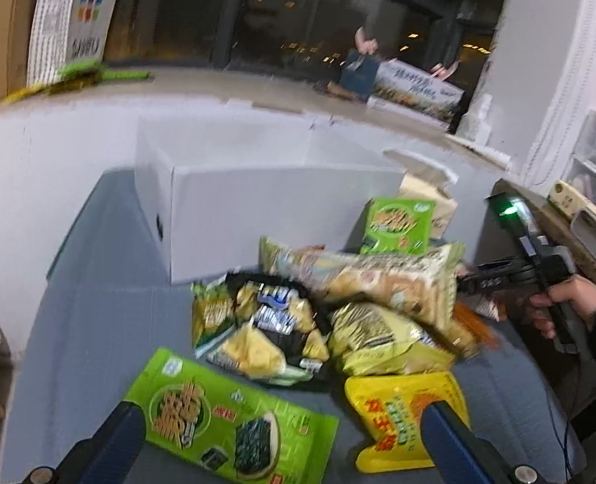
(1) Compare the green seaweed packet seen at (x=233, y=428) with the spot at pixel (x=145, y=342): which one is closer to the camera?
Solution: The green seaweed packet seen at (x=233, y=428) is closest.
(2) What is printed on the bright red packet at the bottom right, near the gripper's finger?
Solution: That packet is yellow, not bright red.
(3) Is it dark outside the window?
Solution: Yes, it's dark outside.
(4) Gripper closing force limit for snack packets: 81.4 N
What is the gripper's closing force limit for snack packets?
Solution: 81.4 N
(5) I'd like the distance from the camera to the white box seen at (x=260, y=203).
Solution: The camera is 12.1 in from the white box seen at (x=260, y=203).
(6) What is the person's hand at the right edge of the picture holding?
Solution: It is holding a black handheld device with a glowing green light.
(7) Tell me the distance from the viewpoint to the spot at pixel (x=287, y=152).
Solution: Approximately 20.7 in.
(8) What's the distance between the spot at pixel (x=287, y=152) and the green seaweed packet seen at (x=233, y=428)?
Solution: Looks like 16.8 in.
